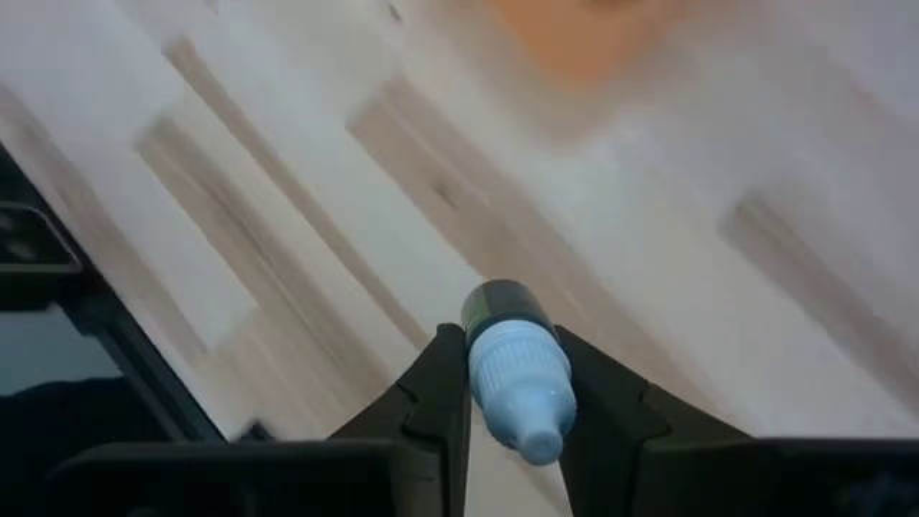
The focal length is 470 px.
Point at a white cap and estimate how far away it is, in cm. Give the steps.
Pixel: (519, 359)
Edge pixels: (511, 321), (534, 464)
Apparent size = √((534 - 511)² + (464 - 321)²) = 145 px
Real size ≈ 2.5 cm
Distance from the camera = focal length · real size / apparent size = 470 · 2.5 / 145 = 8.1 cm
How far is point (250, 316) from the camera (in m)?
0.22
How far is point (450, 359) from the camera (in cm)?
8.5
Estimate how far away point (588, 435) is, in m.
0.08
